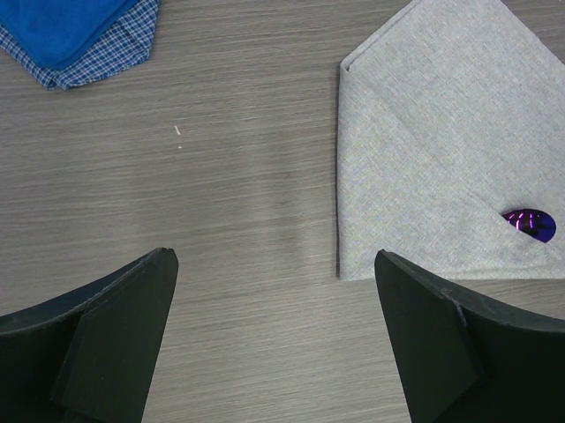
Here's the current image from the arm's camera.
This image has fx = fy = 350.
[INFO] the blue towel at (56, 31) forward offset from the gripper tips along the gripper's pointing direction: 25 cm
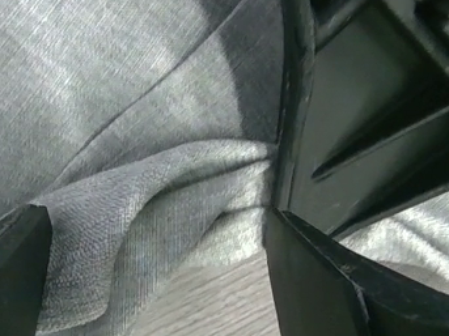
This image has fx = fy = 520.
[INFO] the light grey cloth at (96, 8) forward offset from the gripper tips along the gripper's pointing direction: 7 cm
